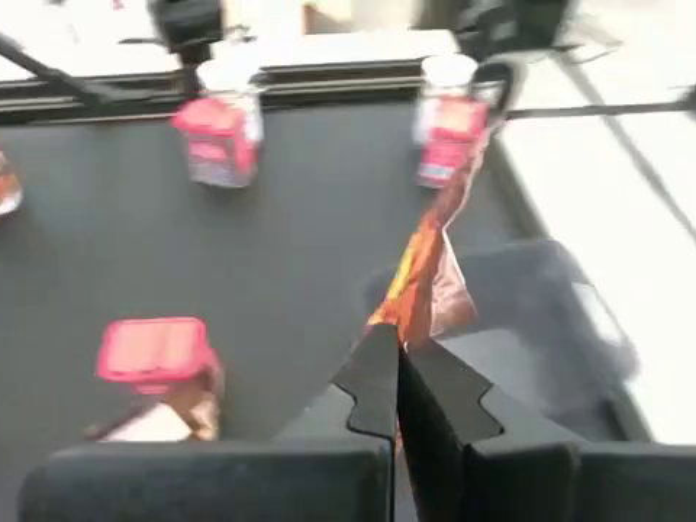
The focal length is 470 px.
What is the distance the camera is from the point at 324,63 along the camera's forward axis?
0.706 m

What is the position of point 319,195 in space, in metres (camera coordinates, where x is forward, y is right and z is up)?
(0.555, -0.033, 0.077)

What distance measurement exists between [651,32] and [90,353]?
3.232 m

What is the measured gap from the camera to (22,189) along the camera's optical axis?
1.796ft

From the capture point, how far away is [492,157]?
23.43 inches

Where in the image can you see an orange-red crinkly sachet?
[427,283]

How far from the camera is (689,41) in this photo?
2.591 metres

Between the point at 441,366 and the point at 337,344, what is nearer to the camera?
the point at 441,366

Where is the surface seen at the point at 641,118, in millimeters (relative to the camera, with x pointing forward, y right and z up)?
(2145, 1350, 656)

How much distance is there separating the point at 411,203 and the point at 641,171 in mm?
1781

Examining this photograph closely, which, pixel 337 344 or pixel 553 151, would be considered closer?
pixel 337 344

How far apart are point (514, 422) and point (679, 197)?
218.6 centimetres

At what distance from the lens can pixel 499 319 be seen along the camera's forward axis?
17.99 inches

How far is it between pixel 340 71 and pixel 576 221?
1.339 metres

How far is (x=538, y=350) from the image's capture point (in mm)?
437

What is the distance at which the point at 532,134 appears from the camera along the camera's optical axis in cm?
204.3

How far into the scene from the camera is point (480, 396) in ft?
0.234

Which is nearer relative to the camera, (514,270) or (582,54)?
(514,270)
